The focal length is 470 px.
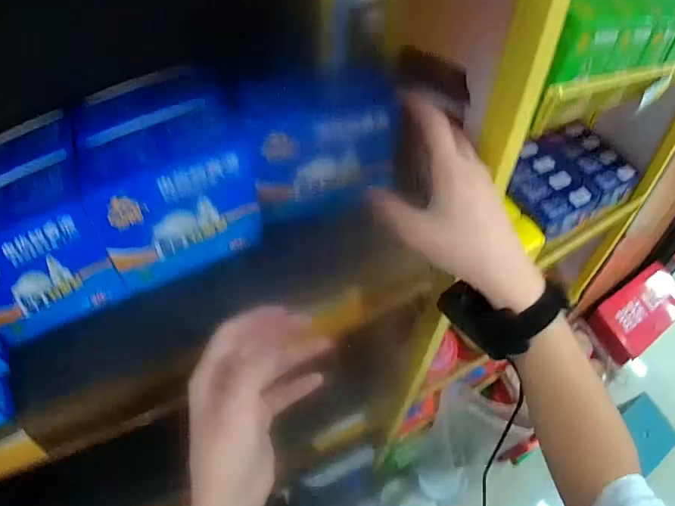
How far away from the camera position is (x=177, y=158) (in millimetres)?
324

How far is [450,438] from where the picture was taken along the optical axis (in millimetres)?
1289

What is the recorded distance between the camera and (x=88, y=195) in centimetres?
30.2

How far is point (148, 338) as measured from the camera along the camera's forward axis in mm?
368

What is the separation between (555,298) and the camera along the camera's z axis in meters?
0.30

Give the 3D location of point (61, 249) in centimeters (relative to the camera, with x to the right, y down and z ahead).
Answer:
(-20.9, -0.2, 30.7)

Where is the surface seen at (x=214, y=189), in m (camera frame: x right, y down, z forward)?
(-0.095, -0.048, 0.348)

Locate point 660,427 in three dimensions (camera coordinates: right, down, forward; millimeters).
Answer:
(1053, 585, 1182)

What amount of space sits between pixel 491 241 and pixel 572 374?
0.383ft

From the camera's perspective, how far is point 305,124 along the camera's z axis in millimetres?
366

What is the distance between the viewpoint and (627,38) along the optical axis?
30.0 cm

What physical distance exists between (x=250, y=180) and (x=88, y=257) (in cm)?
14.5

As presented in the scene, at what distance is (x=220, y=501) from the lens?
0.25 metres

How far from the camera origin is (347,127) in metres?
0.38
